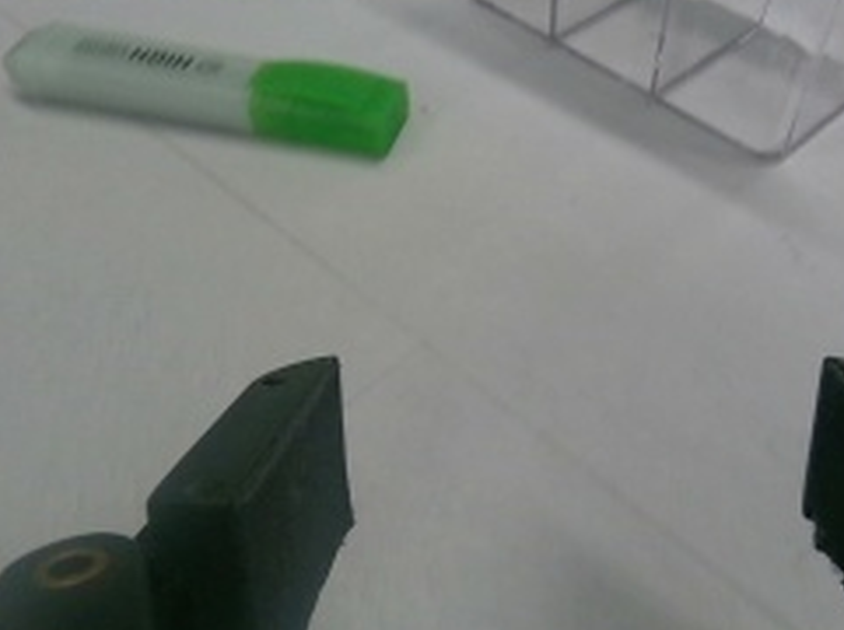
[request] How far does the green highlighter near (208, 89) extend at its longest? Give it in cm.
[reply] 11.9 centimeters.
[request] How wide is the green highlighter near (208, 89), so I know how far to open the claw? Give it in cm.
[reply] Roughly 2.2 centimeters.
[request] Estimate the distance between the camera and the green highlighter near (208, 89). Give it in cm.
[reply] Somewhere near 21.3 centimeters.
